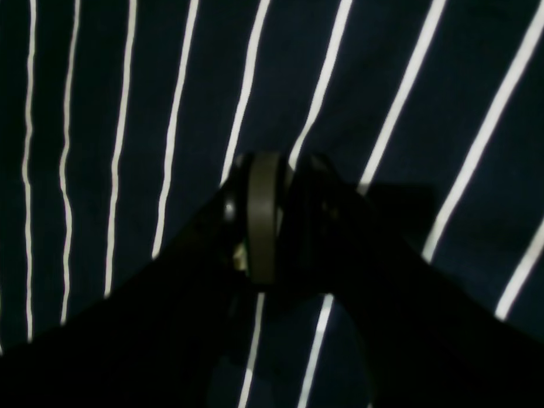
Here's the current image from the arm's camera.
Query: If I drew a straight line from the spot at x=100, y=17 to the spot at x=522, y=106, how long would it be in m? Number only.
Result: 0.16
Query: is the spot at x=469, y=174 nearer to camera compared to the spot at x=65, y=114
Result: Yep
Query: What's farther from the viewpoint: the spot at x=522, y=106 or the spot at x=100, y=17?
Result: spot at x=100, y=17
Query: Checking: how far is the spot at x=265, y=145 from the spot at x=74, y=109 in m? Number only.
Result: 0.10
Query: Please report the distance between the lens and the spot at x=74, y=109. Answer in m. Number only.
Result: 0.16
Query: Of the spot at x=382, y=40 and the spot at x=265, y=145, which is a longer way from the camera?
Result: spot at x=265, y=145
